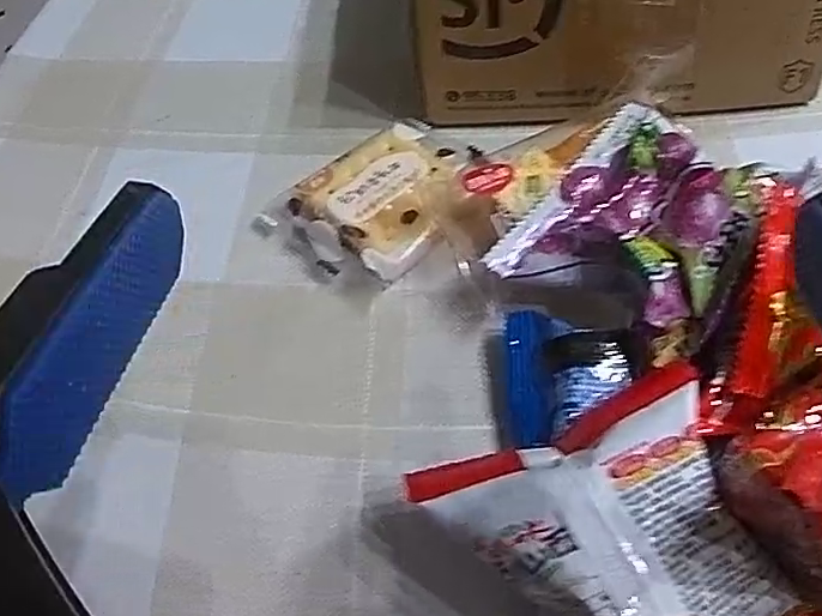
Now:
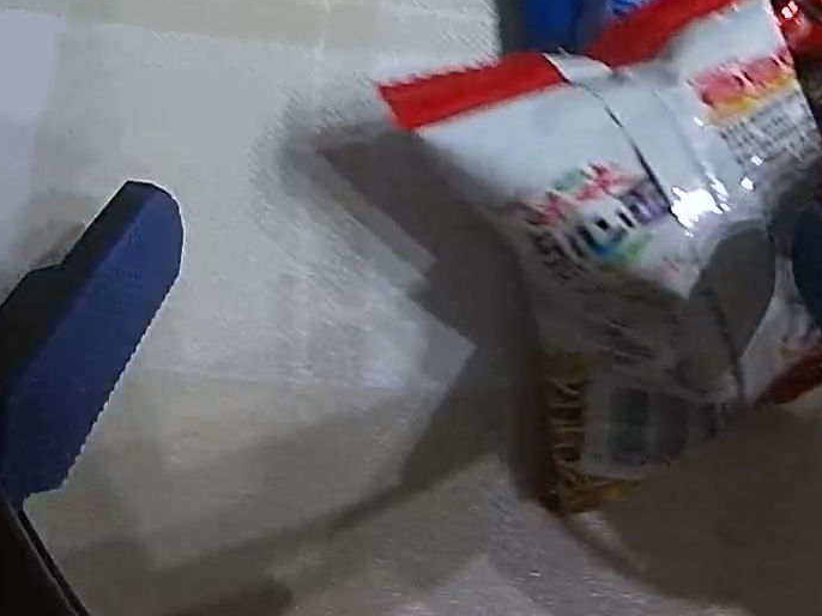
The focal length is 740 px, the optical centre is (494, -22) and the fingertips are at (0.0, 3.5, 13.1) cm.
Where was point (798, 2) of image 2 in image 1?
[722, 384]
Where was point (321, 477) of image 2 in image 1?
out of view
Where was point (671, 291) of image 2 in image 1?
[578, 597]
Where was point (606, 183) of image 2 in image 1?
[534, 532]
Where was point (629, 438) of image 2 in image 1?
out of view
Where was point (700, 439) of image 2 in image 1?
out of view
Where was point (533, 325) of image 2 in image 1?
out of view
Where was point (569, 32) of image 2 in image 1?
[544, 431]
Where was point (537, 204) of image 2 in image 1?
[489, 545]
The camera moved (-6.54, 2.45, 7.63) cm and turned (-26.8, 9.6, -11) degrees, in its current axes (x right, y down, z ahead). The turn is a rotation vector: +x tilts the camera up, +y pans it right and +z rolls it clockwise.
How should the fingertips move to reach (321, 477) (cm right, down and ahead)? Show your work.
In image 1: out of view, so can't triangulate
Depth by eye ≈ 13.0 cm
Right of the camera ≈ -3.7 cm
Down from the camera ≈ 10.8 cm
From the fingertips = (right, down, depth) - fingertips = (-3.7, 10.8, 13.0) - (0.0, 3.5, 13.1) = (-3.7, 7.3, -0.1) cm
Between the fingers? no
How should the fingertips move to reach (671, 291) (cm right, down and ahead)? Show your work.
In image 1: (578, 597)
Lens distortion: noticeable, but triangulation still works here
With the camera's turn undone = (578, 597) rotated by (26.8, -9.6, 11) degrees = (382, 146)
Disparity in x = 382 - 671 = -289 px
Pixels from centre = 382 - 494 = -112 px
Depth = (focal length * move right - pixels from centre * move ahead) / disparity = (740 * (-6.54) - (-112) * 7.63) / (-289) = (-4839.6 - (-854.56)) / (-289) = -3985.04 / (-289) = 13.8 cm
Right of the camera ≈ 3.6 cm
Down from the camera ≈ 6.4 cm
From the fingertips = (right, down, depth) - fingertips = (3.6, 6.4, 13.8) - (0.0, 3.5, 13.1) = (3.6, 2.9, 0.7) cm
Between the fingers? no
